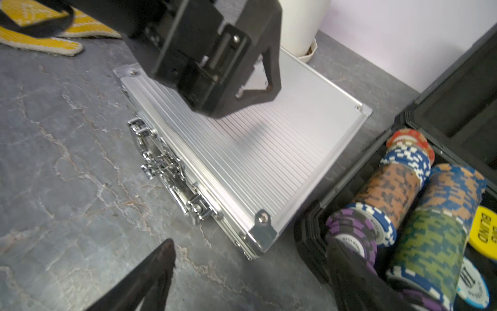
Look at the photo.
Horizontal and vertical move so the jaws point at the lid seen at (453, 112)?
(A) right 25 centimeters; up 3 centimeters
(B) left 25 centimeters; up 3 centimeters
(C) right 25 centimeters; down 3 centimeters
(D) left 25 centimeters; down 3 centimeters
A
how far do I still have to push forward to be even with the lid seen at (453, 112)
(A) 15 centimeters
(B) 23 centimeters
A
